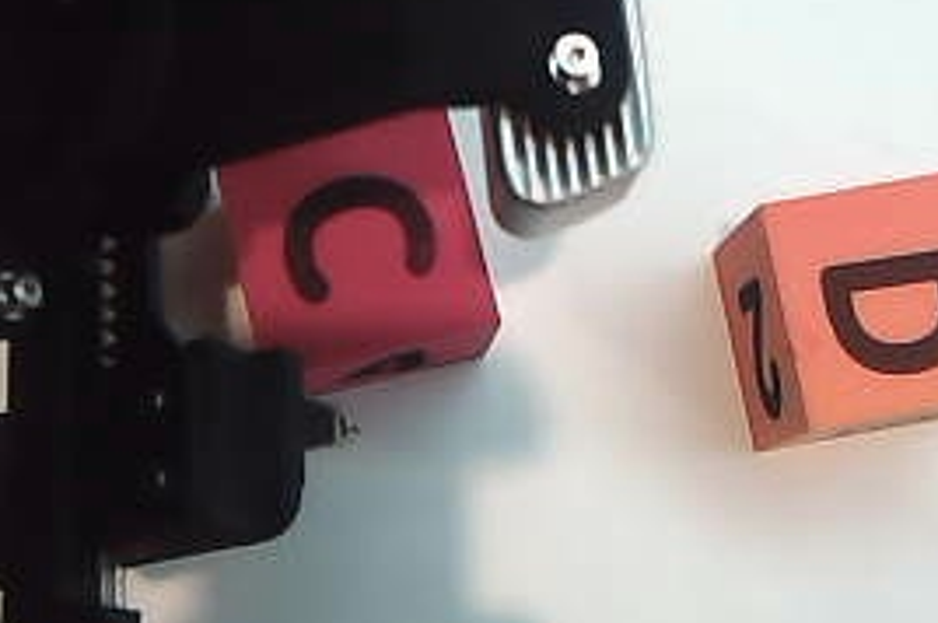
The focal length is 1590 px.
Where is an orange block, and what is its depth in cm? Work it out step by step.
Position in the image: (869, 295)
Edges: (850, 191), (896, 421)
Size in the image = √((896 − 850)² + (421 − 191)²) = 235 px
Physical size ≈ 5.0 cm
Depth = focal length × physical size / size in the image = 1590 × 5.0 / 235 = 33.8 cm
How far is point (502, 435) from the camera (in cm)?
37.7
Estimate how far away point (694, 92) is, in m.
0.400
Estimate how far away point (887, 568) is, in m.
0.379
